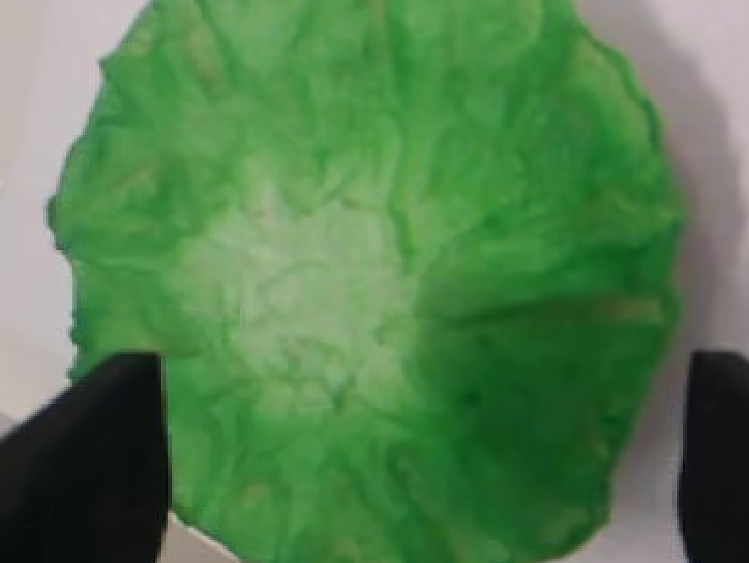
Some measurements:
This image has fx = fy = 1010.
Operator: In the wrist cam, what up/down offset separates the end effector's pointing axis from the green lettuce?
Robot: 0.009 metres up relative to the gripper axis.
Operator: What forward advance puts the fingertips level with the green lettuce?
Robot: 0.056 metres.
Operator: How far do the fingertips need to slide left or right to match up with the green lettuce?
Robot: 0.009 metres left.
